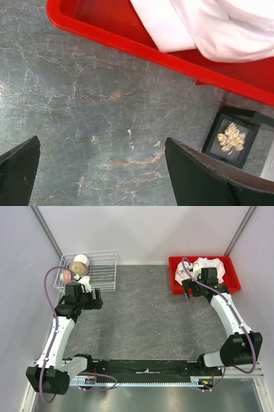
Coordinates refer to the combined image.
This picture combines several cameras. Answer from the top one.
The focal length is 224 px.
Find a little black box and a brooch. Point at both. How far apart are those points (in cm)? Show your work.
Little black box: at (212, 138), depth ≈ 33.9 cm
Brooch: at (231, 138), depth ≈ 33.7 cm
Gap across the image ≈ 2.8 cm
Depth gap = 33.9 - 33.7 = 0.2 cm
Total distance = √(gap across the image² + depth gap²) = √(2.8² + 0.2²) = 2.8 cm
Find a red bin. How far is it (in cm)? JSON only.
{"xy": [111, 34], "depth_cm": 24.2}
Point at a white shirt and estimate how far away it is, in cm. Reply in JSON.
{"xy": [220, 14], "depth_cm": 29.0}
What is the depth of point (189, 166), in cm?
10.6
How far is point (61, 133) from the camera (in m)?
0.32
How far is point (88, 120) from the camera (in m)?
0.32
